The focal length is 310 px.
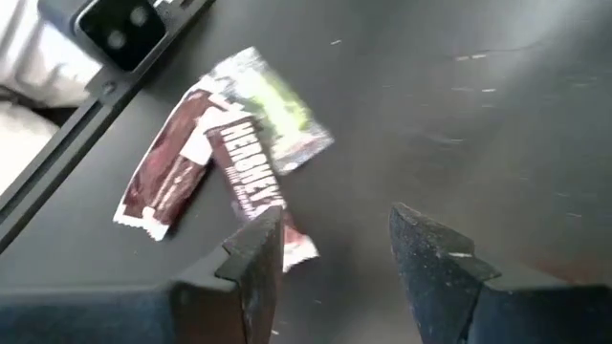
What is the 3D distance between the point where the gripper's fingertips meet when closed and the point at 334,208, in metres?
0.060

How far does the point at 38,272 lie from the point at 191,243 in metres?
0.084

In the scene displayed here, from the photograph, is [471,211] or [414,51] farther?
[414,51]

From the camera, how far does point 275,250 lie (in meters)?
0.087

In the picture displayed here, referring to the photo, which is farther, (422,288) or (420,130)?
(420,130)

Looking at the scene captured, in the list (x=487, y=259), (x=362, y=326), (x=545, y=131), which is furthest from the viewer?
(x=545, y=131)

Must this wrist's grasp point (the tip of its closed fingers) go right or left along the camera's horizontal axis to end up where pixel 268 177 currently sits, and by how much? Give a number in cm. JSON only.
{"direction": "left", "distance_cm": 2.9}

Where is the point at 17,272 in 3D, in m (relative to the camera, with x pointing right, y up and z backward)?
(-0.154, -0.055, -0.166)

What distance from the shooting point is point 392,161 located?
17.4 centimetres

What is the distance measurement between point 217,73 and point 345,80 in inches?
2.95

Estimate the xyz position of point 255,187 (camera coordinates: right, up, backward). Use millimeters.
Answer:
(-25, -9, -156)

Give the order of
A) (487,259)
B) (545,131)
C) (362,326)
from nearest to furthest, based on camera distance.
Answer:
1. (487,259)
2. (362,326)
3. (545,131)

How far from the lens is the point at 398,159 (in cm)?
17.4

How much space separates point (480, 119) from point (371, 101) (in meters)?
0.063

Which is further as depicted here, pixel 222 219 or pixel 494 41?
pixel 494 41

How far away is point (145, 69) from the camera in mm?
186

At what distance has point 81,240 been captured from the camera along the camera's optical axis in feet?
0.553

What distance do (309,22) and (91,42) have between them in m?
0.121

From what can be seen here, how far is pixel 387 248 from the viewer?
16.3cm

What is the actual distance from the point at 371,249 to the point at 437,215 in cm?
4.0

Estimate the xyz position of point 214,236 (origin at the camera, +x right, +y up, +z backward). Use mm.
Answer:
(-49, -36, -167)

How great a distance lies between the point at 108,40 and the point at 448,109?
18.8 cm

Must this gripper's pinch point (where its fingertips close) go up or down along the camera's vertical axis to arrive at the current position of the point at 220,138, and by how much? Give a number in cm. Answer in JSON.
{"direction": "up", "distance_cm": 3.5}

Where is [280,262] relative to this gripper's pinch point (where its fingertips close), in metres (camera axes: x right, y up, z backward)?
(-0.018, -0.010, 0.013)

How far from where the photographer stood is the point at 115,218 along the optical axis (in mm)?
159

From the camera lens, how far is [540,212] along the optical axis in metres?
0.165

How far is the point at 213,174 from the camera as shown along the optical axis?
17.5 centimetres
